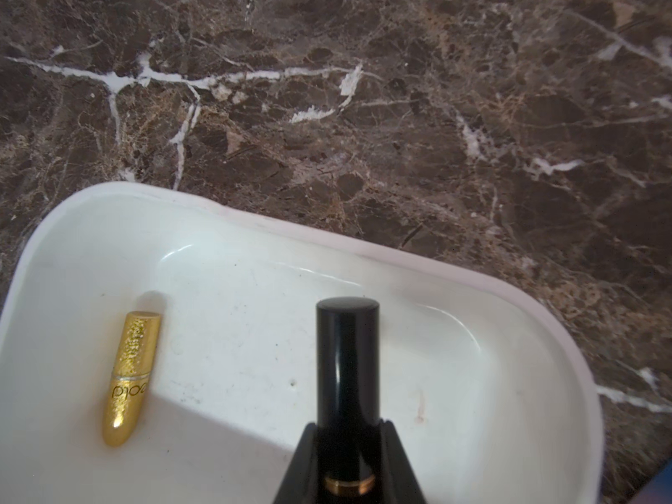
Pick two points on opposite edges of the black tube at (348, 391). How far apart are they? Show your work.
Actual size ≈ 1.7 cm
Edges: (318, 391), (379, 391)
Size in pixels = 379 − 318 = 61 px
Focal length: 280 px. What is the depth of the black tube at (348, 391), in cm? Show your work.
Depth = focal length × actual size ÷ size in pixels = 280 × 1.7 ÷ 61 = 7.8 cm
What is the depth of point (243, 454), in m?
0.17
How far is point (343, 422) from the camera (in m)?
0.07
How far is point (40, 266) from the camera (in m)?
0.13
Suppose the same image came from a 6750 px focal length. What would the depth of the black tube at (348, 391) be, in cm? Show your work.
Depth = focal length × actual size ÷ size in pixels = 6750 × 1.7 ÷ 61 = 188.1 cm
